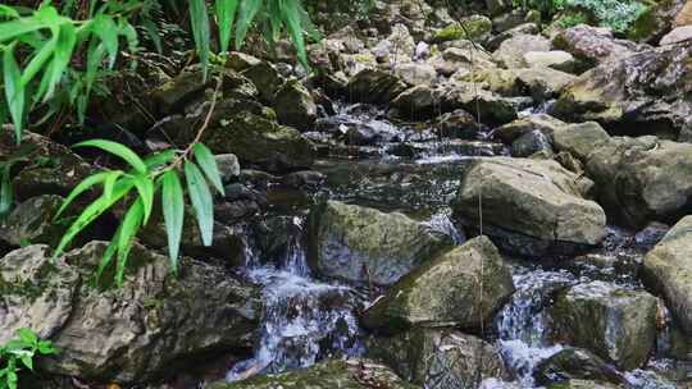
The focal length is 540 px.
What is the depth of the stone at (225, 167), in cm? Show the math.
Edges: (219, 154), (228, 181)
Actual size ≈ 29.7 cm
Size in the image = √((228 - 219)² + (181 - 154)²) = 28 px
Depth = focal length × actual size / size in the image = 540 × 29.7 / 28 = 572.8 cm
